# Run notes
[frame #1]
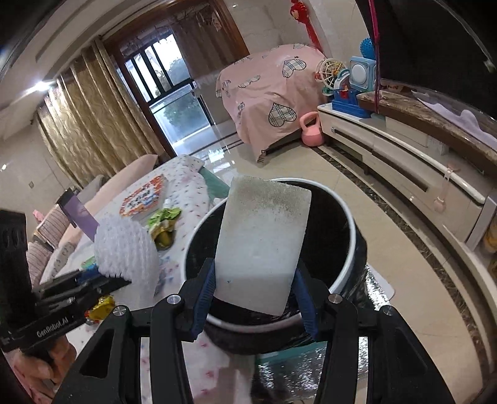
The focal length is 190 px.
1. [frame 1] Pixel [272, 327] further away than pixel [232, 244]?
yes
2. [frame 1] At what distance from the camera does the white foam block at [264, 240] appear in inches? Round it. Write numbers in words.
four inches
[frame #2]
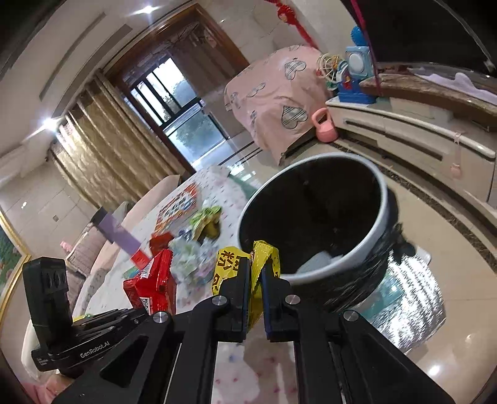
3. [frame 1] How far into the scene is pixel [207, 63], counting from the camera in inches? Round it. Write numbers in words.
ninety-nine inches
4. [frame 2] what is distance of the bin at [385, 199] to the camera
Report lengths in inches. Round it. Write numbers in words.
six inches
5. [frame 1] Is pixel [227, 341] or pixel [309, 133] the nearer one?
pixel [227, 341]
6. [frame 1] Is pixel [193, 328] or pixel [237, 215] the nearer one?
pixel [193, 328]
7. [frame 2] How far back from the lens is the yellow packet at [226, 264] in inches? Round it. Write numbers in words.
five inches
